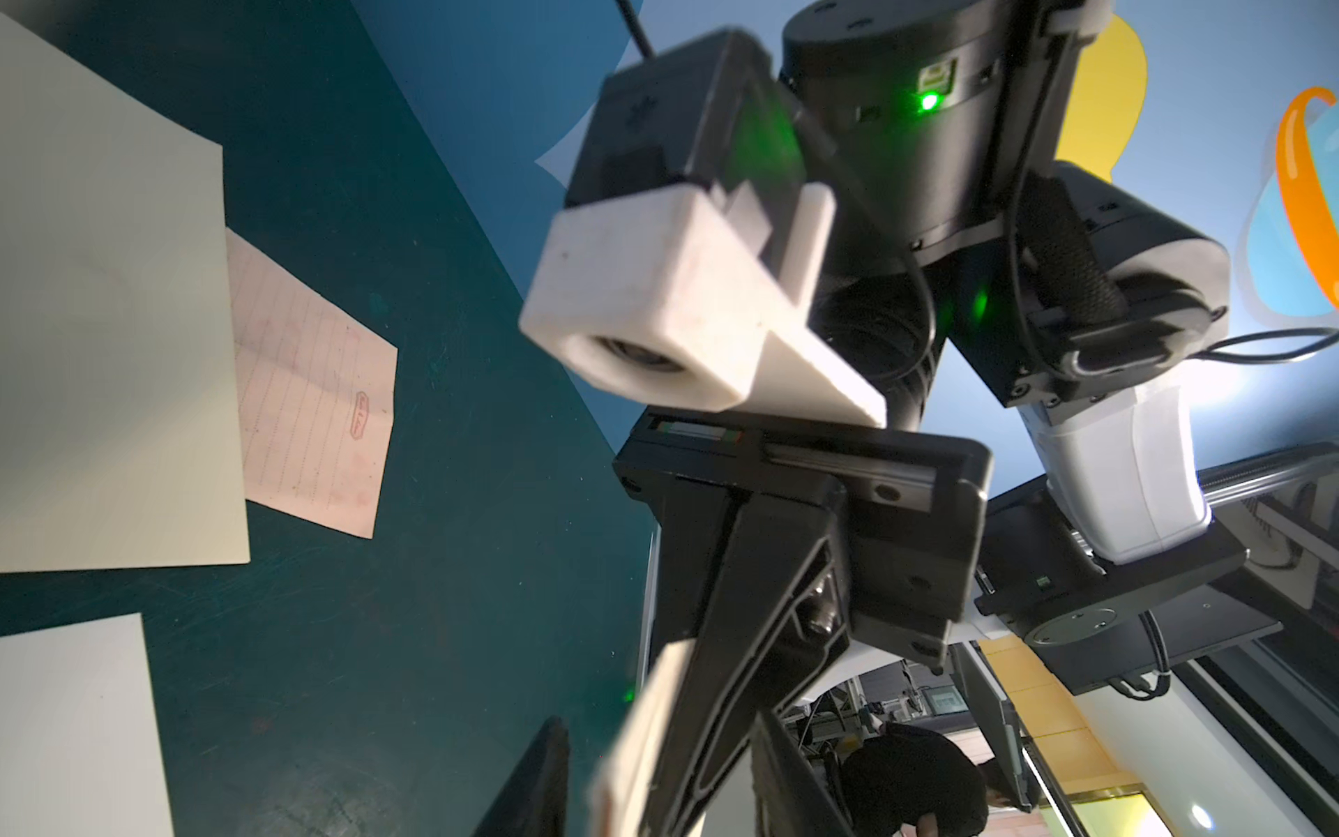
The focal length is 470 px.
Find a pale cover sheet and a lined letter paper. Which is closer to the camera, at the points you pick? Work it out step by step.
Pale cover sheet: pixel (110, 328), depth ≈ 18.7 cm
Lined letter paper: pixel (312, 407), depth ≈ 25.5 cm
Comparison: 18.7 < 25.5
Answer: pale cover sheet
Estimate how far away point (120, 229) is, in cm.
20.2
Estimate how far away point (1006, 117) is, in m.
0.132
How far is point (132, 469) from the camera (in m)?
0.178
